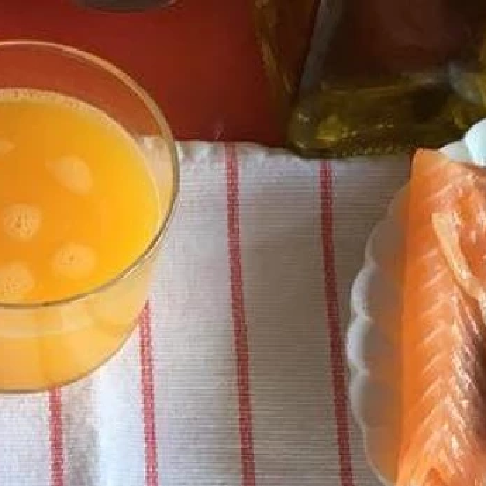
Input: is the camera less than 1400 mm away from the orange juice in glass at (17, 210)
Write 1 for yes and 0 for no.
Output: 1
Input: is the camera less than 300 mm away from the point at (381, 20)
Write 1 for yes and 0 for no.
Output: 0
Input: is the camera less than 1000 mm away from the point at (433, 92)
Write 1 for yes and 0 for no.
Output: 1
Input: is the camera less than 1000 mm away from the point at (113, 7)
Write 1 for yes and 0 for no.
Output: 1
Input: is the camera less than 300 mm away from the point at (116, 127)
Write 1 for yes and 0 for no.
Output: 0
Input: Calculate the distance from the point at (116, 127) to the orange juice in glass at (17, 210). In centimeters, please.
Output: 3.5 cm or so.
